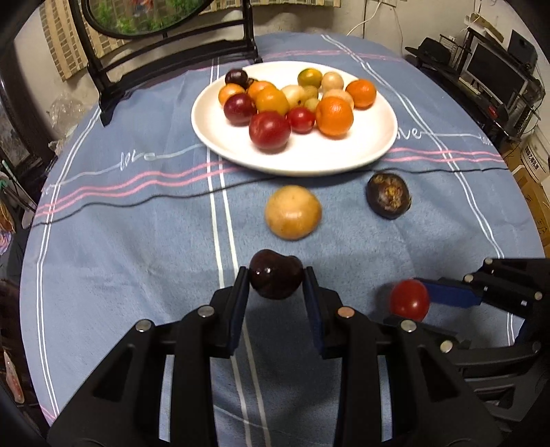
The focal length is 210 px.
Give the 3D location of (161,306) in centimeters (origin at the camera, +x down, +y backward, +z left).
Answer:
(7.4, -14.6, 9.4)

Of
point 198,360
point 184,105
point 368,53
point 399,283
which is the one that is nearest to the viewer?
point 198,360

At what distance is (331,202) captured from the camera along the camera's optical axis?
191 mm

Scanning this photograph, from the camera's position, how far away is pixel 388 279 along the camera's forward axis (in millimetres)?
155

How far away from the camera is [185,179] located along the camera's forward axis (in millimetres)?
208

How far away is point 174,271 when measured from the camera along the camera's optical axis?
16.3 cm

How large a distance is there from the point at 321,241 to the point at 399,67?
48.1cm

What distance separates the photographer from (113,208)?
19.2 centimetres

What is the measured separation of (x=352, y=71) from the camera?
0.31 m

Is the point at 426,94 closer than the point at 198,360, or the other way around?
the point at 198,360

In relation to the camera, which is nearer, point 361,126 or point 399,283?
point 399,283

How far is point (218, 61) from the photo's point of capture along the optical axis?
37.4 centimetres

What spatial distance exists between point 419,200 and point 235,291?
0.20 meters

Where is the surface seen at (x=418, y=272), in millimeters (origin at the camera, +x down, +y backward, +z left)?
(49, -154, -130)

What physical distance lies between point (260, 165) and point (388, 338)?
15.0 centimetres

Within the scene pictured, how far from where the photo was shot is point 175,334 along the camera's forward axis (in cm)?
6.8

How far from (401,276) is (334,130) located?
16.0 centimetres

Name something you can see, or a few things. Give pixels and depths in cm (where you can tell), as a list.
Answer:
- dark wrinkled fruit [388,199]: 17.0 cm
- white plate [344,158]
- dark maroon cherry-like fruit [276,277]: 10.9 cm
- blue cloth [138,241]: 17.4 cm
- red tomato [409,299]: 10.3 cm
- tan round fruit [293,212]: 15.9 cm
